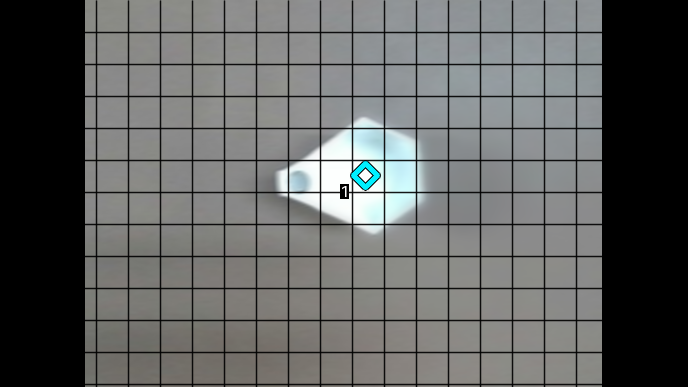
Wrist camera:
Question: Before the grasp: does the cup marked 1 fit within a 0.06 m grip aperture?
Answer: No.

